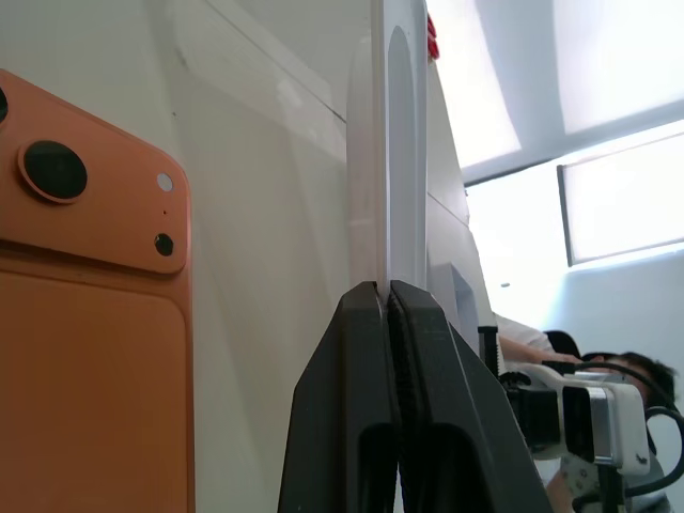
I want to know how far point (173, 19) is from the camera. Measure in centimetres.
about 18.1 centimetres
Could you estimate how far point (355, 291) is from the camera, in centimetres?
about 8.8 centimetres
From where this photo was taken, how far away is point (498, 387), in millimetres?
about 65 millimetres
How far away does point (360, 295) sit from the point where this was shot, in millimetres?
about 85 millimetres
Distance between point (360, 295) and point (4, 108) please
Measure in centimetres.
about 9.1 centimetres
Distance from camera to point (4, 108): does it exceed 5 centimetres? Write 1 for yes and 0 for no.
1
